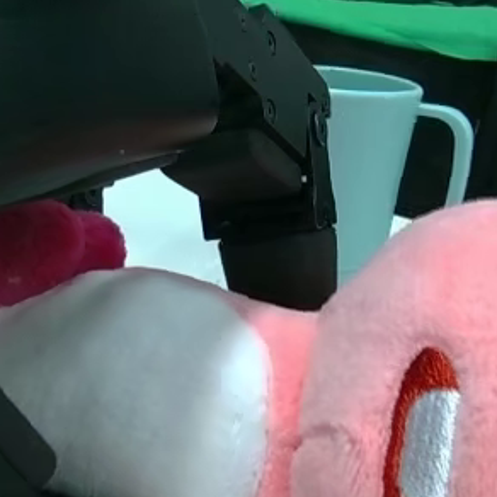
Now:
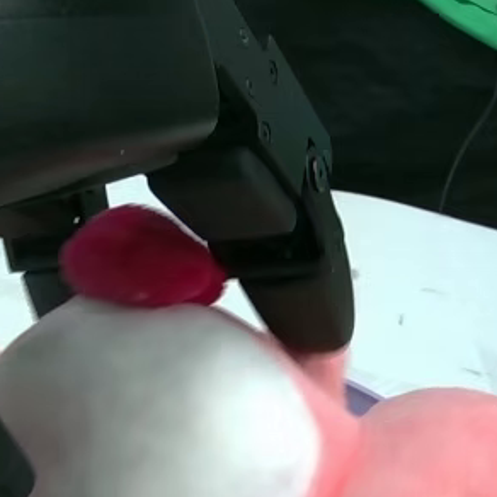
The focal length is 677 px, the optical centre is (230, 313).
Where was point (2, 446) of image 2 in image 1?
on the gripper
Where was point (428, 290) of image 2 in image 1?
out of view
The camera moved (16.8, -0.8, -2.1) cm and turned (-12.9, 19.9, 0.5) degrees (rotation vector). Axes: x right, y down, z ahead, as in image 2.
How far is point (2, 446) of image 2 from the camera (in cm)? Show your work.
In image 1: it moves with the camera, so can't triangulate
Depth by eye ≈ 9.3 cm
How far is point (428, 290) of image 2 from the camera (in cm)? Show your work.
In image 1: out of view, so can't triangulate
Depth by eye ≈ 41.7 cm
